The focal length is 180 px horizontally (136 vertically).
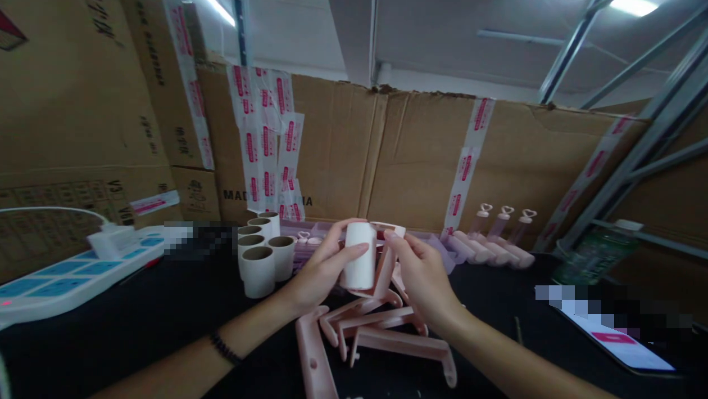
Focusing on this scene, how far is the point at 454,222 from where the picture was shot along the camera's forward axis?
1.708 ft

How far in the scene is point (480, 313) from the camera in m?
0.573

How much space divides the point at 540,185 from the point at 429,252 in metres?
0.510

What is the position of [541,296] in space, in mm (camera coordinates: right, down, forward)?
(386, 264, 339)

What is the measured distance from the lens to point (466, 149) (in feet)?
1.438

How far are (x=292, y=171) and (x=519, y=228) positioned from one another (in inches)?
24.27

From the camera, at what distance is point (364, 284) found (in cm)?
21.3

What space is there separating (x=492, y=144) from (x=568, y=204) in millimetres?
357

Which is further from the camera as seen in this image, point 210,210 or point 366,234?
point 210,210

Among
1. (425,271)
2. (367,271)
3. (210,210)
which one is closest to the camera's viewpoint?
(425,271)

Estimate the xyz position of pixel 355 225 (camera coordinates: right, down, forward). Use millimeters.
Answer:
(3, 48, 249)

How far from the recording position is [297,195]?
50.5 cm

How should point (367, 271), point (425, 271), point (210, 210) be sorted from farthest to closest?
point (210, 210), point (367, 271), point (425, 271)

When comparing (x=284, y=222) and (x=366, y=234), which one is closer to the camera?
(x=366, y=234)

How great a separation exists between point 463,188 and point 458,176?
0.161 ft

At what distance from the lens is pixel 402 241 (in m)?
0.210

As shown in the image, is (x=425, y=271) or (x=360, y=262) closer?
(x=425, y=271)

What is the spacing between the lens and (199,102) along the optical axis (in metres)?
0.417

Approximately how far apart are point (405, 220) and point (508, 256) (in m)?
0.278

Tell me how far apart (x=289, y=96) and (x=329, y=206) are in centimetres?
33.4

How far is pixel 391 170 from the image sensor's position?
47.0 centimetres

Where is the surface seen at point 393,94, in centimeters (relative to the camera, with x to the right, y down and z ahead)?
(8.8, -29.8, 39.7)

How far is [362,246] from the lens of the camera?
21.9 cm
